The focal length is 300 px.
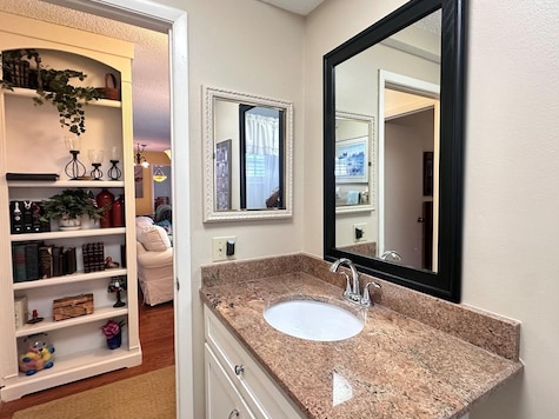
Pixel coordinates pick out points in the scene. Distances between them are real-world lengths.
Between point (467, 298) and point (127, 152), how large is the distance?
2.35 meters

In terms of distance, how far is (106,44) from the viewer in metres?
2.25

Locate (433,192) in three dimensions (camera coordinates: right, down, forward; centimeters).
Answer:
(54, -6, 101)

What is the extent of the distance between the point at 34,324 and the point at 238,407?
192cm

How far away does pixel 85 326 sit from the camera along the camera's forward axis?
96.0 inches

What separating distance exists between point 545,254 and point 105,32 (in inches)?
109

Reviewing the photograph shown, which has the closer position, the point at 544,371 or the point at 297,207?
the point at 544,371

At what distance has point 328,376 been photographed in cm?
76

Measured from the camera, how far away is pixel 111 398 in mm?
2064

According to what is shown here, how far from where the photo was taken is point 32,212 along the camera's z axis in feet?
7.07

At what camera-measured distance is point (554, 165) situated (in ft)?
2.34

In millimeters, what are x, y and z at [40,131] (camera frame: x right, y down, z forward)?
(-1630, -541, 2206)

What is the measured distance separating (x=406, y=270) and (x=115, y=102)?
2279 millimetres

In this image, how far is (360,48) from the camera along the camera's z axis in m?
1.27

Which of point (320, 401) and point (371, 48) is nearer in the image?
point (320, 401)

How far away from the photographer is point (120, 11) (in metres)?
1.24

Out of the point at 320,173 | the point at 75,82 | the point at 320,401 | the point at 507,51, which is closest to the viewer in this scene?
the point at 320,401

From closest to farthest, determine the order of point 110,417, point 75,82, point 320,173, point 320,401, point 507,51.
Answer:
point 320,401 < point 507,51 < point 320,173 < point 110,417 < point 75,82

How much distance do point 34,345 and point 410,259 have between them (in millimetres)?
2585

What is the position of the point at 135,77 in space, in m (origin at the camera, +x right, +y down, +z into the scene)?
(-1.40, -1.31, 3.08)

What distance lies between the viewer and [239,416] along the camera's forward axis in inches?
41.5

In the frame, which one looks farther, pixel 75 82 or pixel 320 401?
pixel 75 82

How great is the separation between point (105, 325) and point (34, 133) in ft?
4.88
